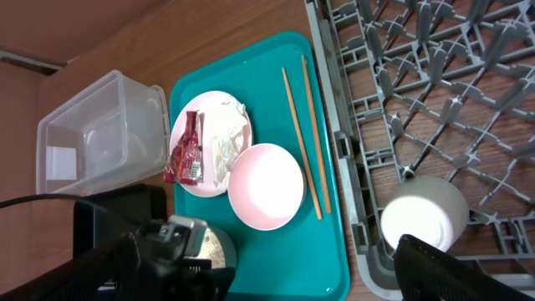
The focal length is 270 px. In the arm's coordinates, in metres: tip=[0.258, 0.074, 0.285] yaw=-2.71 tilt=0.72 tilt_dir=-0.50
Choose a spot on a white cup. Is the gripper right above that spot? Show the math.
White cup: pixel (426, 212)
Going straight down, the gripper lands at: (361, 207)
Error right in the picture ≈ 0.056 m
Error up in the picture ≈ 0.000 m
Picture right, in the arm's axes = (cos(yaw), sin(yaw)) = (cos(-2.71), sin(-2.71)) = (-0.908, -0.418)
Picture up, in the arm's axes = (-sin(yaw), cos(yaw)) = (0.418, -0.908)
Move = error right × picture right + error up × picture up = 0.056 × (-0.908, -0.418) + 0.000 × (0.418, -0.908) = (-0.051, -0.023) m
New position = tip + move = (0.258, 0.074) + (-0.051, -0.023) = (0.207, 0.051) m
Distance to move = √((-0.051)² + (-0.023)²) = 0.056 m
Lined up (within 0.02 m)? 0.056 ≥ 0.02, so no
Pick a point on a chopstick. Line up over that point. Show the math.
Chopstick: pixel (288, 90)
Going straight down, the gripper lands at: (361, 207)
Error right in the picture ≈ -0.114 m
Error up in the picture ≈ 0.168 m
Picture right, in the arm's axes = (cos(yaw), sin(yaw)) = (cos(-2.71), sin(-2.71)) = (-0.908, -0.418)
Picture up, in the arm's axes = (-sin(yaw), cos(yaw)) = (0.418, -0.908)
Move = error right × picture right + error up × picture up = -0.114 × (-0.908, -0.418) + 0.168 × (0.418, -0.908) = (0.174, -0.105) m
New position = tip + move = (0.258, 0.074) + (0.174, -0.105) = (0.432, -0.031) m
Distance to move = √(0.174² + (-0.105)²) = 0.203 m
Already lined up (within 0.02 m)? 0.203 ≥ 0.02, so no
